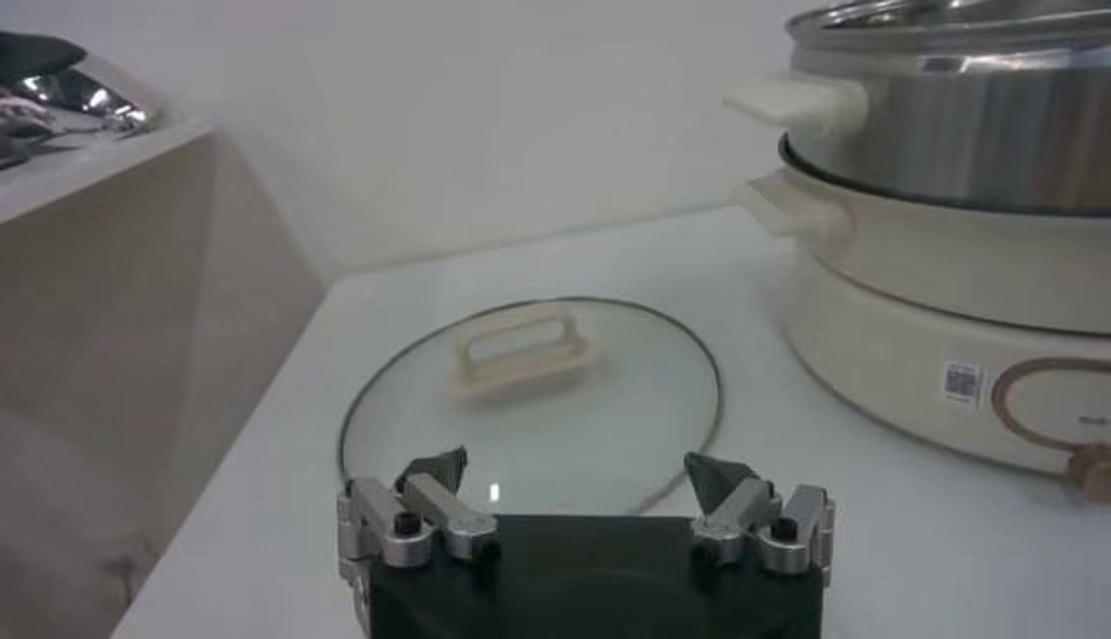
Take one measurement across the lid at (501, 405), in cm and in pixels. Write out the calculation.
True span ≈ 28.1 cm
Endpoints: (353, 405), (721, 405)
Apparent span = 721 − 353 = 368 px
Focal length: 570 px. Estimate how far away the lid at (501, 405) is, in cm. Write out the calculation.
Depth = focal length × true span ÷ apparent span = 570 × 28.1 ÷ 368 = 43.5 cm
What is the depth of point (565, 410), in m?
0.411
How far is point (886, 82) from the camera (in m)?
0.255
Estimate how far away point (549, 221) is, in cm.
68.0
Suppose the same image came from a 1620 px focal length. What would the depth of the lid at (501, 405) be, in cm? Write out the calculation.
Depth = focal length × true span ÷ apparent span = 1620 × 28.1 ÷ 368 = 123.7 cm
